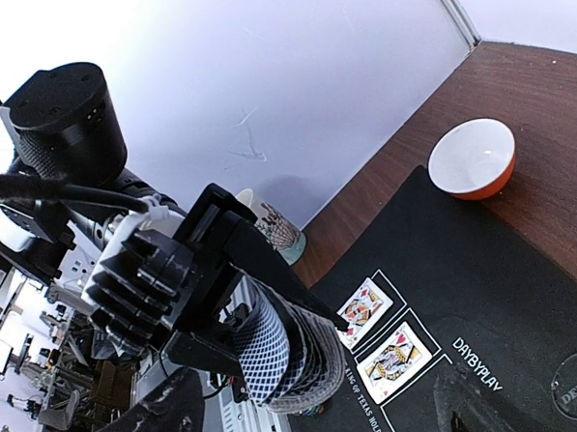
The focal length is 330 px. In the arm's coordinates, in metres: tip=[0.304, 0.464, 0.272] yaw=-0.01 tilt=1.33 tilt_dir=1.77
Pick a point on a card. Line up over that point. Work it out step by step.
Card: pixel (402, 354)
Going straight down, the gripper lands at: (501, 428)
Offset right in the image ≈ -0.087 m
Offset up in the image ≈ 0.113 m
Image right, in the arm's axes = (cos(yaw), sin(yaw)) = (cos(-0.01), sin(-0.01)) = (1.000, -0.010)
Image up, in the arm's axes = (-sin(yaw), cos(yaw)) = (0.010, 1.000)
Move = offset right · image right + offset up · image up = -0.087 · (1.000, -0.010) + 0.113 · (0.010, 1.000) = (-0.086, 0.114) m
Target = tip + move = (0.304, 0.464) + (-0.086, 0.114) = (0.218, 0.578) m
Distance to move = √((-0.086)² + 0.114²) = 0.143 m
Already lined up (within 0.02 m)? 0.143 ≥ 0.02, so no
